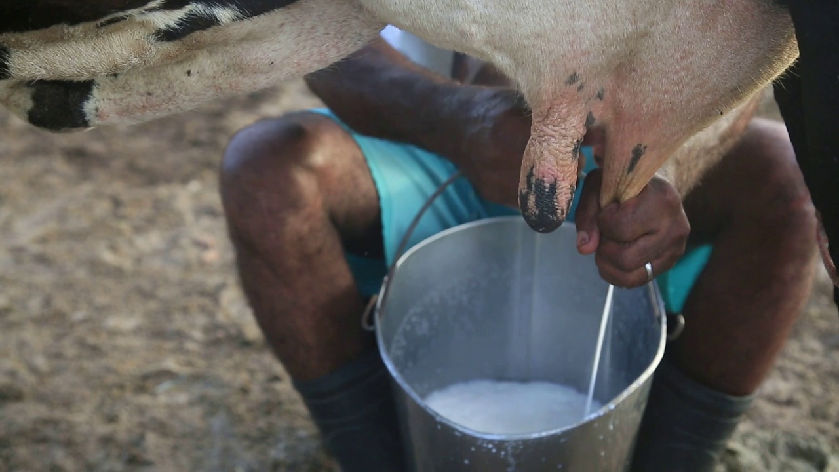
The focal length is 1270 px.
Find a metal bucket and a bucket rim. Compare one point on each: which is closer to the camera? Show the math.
Metal bucket: at (518, 340), depth: about 146.6 cm
Bucket rim: at (527, 435), depth: about 110.7 cm
Compare the depths: 110.7 < 146.6
Closer: bucket rim
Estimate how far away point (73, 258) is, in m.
1.849
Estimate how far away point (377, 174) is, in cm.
139.6
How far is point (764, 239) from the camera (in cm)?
130.4
